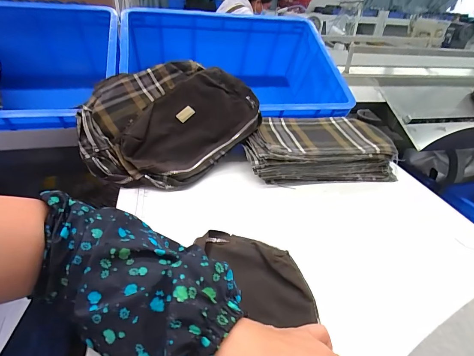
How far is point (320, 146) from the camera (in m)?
0.533
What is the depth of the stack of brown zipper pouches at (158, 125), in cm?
52.1
